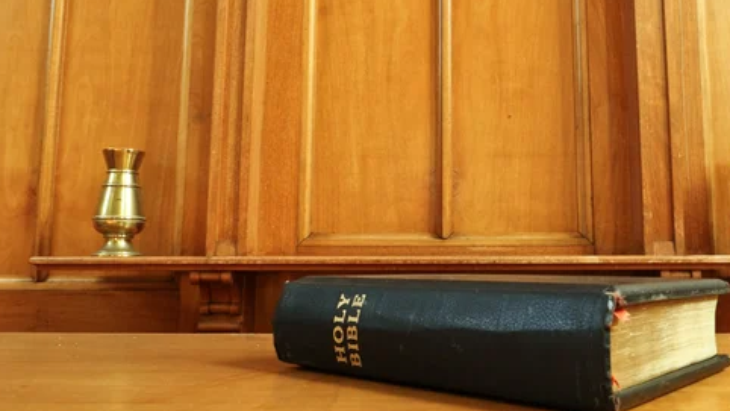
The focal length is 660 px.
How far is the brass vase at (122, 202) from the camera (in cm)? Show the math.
Endpoints: (118, 148), (118, 256)
Real size ≈ 25.5 cm
Size in the image = 256 − 148 = 108 px
Distance from the camera = focal length × real size / size in the image = 660 × 25.5 / 108 = 155.8 cm
